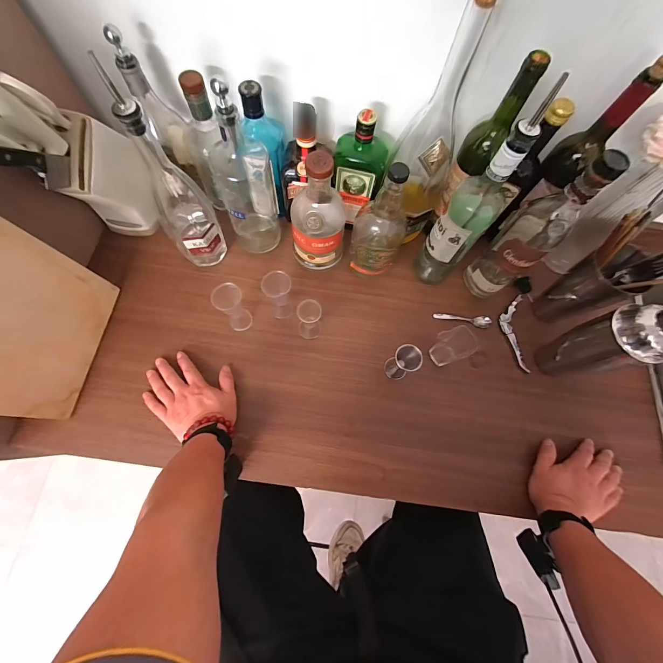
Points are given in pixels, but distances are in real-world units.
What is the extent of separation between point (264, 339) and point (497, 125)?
19.28 inches

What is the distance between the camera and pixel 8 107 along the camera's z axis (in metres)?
0.353

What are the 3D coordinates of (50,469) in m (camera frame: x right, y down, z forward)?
(-1.022, 0.501, 1.114)

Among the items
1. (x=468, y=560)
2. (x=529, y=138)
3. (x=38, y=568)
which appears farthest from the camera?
(x=38, y=568)

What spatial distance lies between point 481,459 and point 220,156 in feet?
2.041

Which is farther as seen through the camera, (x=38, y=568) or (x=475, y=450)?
(x=38, y=568)

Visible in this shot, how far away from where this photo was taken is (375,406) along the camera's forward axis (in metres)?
0.536

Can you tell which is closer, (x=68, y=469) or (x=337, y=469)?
(x=337, y=469)

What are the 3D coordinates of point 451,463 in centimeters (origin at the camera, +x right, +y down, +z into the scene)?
(19.9, 21.8, 50.6)

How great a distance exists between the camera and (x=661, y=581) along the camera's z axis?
1191 mm

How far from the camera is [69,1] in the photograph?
41.8 cm

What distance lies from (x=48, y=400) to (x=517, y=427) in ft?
2.495

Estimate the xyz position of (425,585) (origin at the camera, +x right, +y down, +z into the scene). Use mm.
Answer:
(146, 396, 479)

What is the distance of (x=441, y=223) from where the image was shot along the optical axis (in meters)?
0.488

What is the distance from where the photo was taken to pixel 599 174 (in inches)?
14.18

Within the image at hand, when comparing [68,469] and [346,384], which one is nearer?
[346,384]

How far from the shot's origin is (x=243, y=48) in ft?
1.478

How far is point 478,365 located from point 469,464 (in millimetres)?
180

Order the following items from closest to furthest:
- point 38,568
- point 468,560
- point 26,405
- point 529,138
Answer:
1. point 529,138
2. point 26,405
3. point 468,560
4. point 38,568

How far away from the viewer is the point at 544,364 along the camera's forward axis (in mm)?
584

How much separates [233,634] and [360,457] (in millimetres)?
269

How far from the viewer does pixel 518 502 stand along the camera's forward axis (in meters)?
0.491

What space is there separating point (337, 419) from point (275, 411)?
0.352 feet
